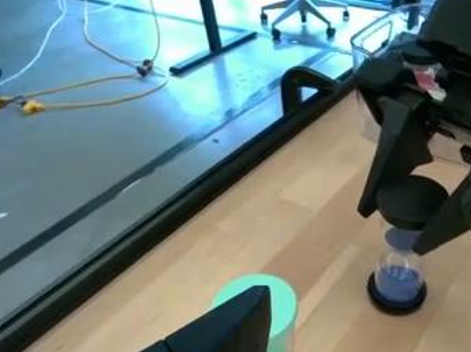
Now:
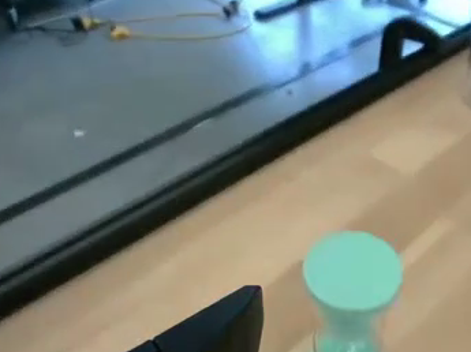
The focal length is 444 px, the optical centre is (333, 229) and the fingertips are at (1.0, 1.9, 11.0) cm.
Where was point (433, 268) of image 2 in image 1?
[345, 291]
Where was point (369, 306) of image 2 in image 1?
[283, 335]
